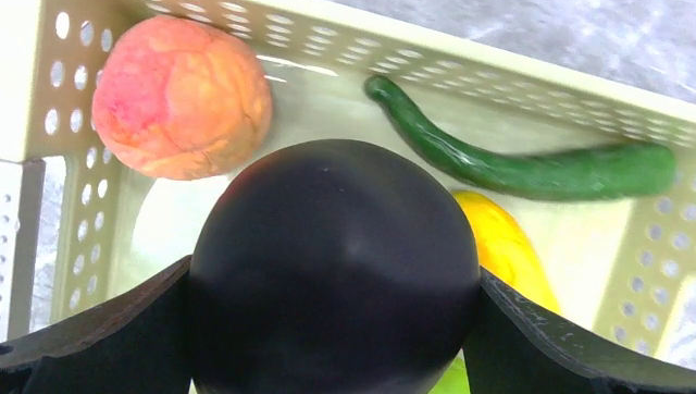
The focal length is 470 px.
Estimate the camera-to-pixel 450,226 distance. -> About 11 cm from the camera.
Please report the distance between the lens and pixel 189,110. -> Pixel 189,110 sits about 16 cm away.
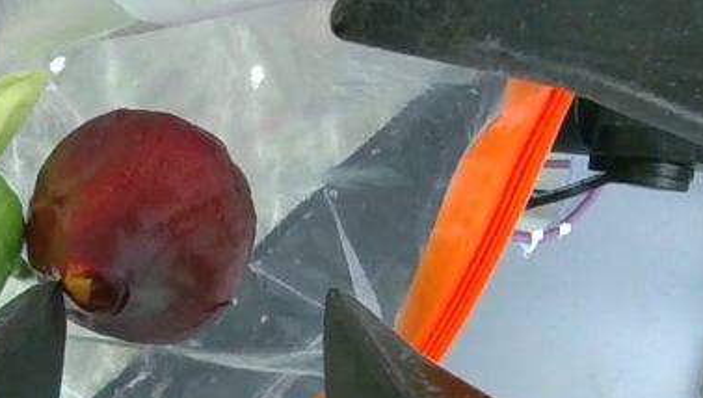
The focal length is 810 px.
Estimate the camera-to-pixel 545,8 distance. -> About 8 cm from the camera.
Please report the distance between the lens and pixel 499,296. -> Pixel 499,296 sits about 56 cm away.
